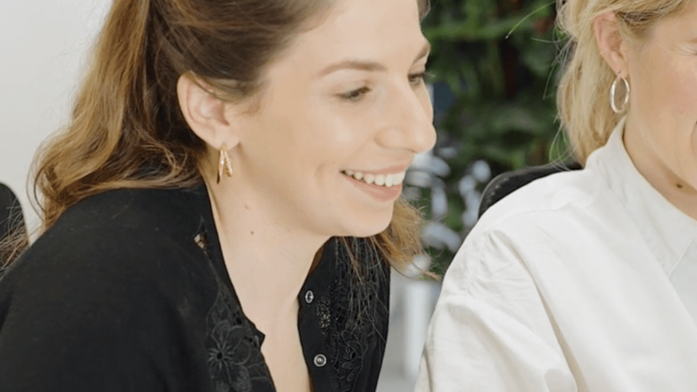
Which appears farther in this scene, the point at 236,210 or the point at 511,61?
the point at 511,61

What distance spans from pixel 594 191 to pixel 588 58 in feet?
0.64

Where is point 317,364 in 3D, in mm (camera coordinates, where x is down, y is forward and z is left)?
(154, 1395, 28)

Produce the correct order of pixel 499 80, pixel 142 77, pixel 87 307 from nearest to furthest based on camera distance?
pixel 87 307 → pixel 142 77 → pixel 499 80

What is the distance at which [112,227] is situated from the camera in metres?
1.25

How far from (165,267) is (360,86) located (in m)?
0.23

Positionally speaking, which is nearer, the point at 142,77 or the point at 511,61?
the point at 142,77

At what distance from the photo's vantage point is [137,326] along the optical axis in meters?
1.19

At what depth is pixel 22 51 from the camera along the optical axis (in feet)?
6.84

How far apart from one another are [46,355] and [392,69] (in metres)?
0.39

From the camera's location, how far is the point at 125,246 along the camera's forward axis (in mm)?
1233

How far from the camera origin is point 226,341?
1.28m

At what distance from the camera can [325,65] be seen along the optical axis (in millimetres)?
1304

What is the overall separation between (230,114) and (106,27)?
0.50ft

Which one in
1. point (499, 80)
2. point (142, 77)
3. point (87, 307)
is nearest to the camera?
point (87, 307)

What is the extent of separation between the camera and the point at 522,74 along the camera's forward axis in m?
2.78

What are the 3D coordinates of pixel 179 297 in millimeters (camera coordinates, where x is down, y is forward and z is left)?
(82, 1234, 136)

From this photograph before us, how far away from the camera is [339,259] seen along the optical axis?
4.86 feet

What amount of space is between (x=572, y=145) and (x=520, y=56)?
1.05 meters

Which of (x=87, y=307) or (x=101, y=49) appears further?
(x=101, y=49)

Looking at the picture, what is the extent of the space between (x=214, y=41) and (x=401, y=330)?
2484mm

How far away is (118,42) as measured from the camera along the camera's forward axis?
4.55ft

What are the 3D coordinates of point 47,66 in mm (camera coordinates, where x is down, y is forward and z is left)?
(-175, 2100, 409)
